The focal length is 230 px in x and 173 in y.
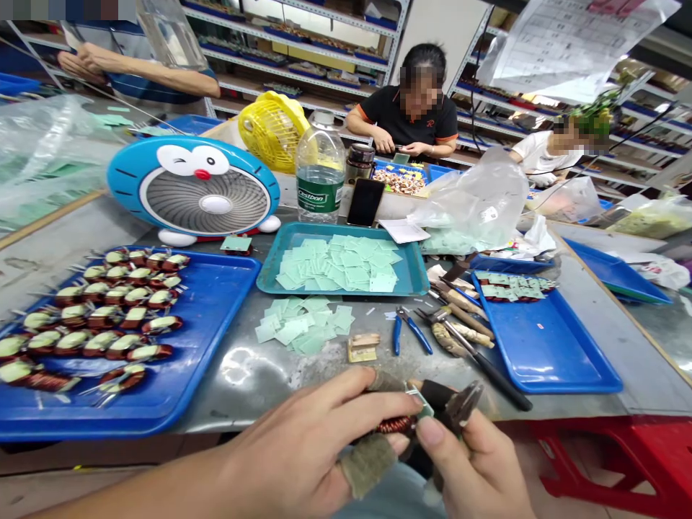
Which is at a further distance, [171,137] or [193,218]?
[193,218]

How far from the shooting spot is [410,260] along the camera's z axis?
0.538 m

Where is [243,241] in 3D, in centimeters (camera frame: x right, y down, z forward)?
(-20.3, -4.8, 50.2)

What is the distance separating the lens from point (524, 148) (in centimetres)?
106.3

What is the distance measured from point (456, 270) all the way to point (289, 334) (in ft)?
1.246

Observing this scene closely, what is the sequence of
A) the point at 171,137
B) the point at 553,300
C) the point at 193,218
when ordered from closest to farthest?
the point at 171,137
the point at 193,218
the point at 553,300

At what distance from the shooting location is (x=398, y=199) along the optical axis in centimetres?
61.6

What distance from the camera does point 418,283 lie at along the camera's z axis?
0.474 metres

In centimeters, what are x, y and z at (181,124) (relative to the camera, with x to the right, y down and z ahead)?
(-58.2, -64.6, 91.8)

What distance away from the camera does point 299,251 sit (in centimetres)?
53.4

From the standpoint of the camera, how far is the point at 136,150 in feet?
1.191

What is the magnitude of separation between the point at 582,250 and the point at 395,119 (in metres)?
1.082

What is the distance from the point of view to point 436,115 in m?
0.979

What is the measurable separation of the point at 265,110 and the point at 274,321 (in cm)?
64.1

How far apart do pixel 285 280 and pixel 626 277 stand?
1.081 metres

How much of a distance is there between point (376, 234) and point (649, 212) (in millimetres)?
999

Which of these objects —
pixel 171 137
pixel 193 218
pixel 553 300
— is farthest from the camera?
pixel 553 300

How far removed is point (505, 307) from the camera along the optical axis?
0.497 metres

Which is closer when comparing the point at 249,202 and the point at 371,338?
the point at 371,338

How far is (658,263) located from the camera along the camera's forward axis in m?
0.631

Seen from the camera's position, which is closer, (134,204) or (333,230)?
(134,204)

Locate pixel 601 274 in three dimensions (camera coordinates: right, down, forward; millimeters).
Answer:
(871, 69, 649)

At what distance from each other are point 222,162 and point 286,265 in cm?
25.7
